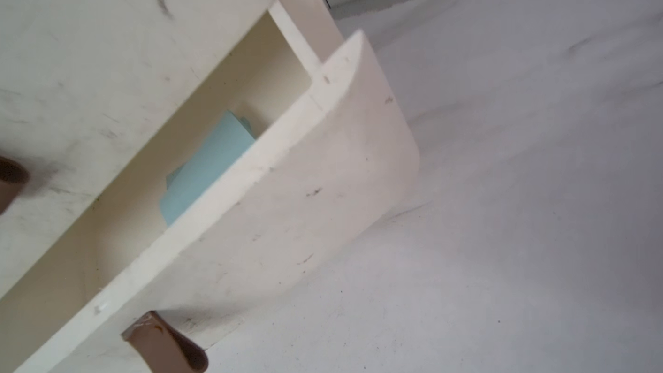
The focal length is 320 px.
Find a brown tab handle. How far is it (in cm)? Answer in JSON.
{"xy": [174, 357], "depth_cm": 13.4}
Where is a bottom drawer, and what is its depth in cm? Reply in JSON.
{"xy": [328, 168], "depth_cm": 11.5}
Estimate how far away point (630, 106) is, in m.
0.187
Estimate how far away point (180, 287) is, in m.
0.130
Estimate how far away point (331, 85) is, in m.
0.096
